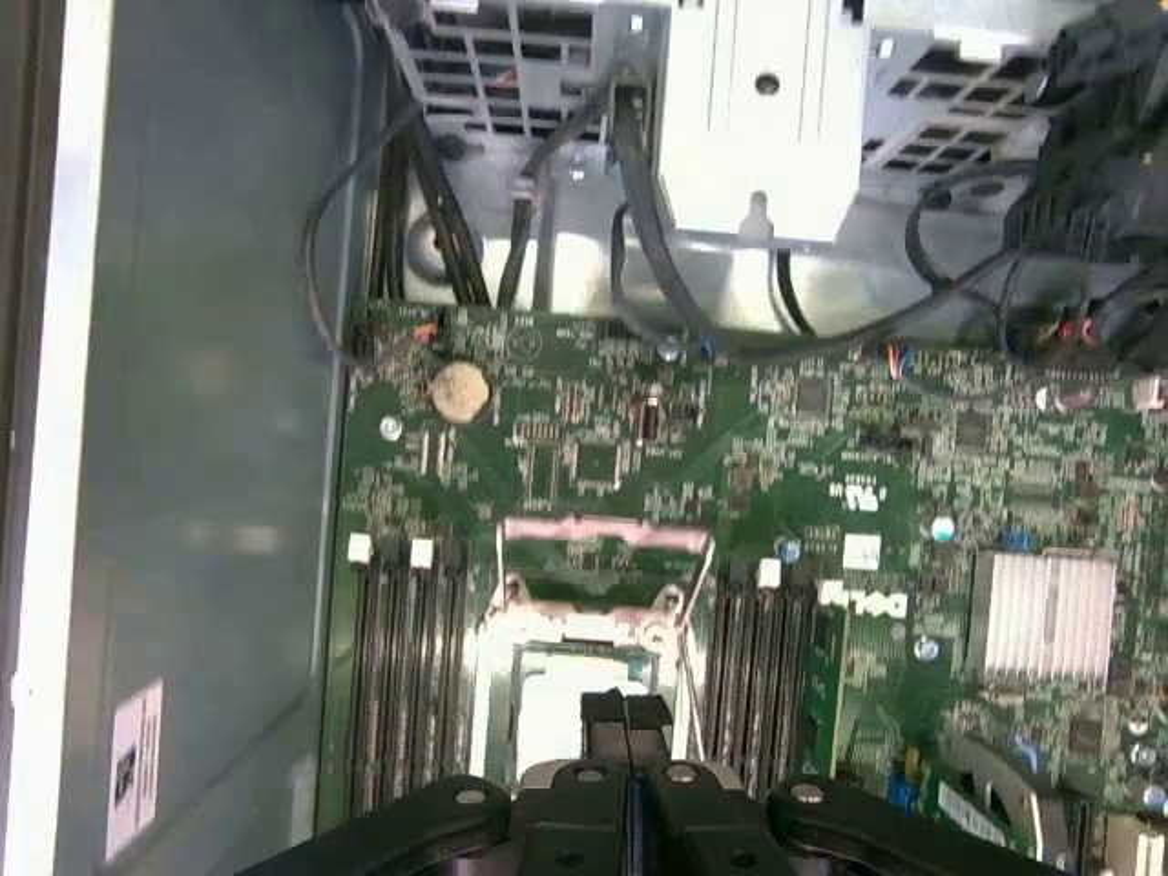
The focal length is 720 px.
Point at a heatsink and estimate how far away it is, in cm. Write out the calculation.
Position in the image: (1041, 619)
Endpoints: (971, 612), (1112, 624)
Span in pixels = √((1112 - 971)² + (624 - 612)²) = 142 px
Real span ≈ 5.0 cm
Distance from the camera = focal length · real span / span in pixels = 720 · 5.0 / 142 = 25.4 cm
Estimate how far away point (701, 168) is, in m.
0.173
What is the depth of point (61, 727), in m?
0.106
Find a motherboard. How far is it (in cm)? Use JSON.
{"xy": [878, 570], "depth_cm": 25.9}
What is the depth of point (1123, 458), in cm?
26.0
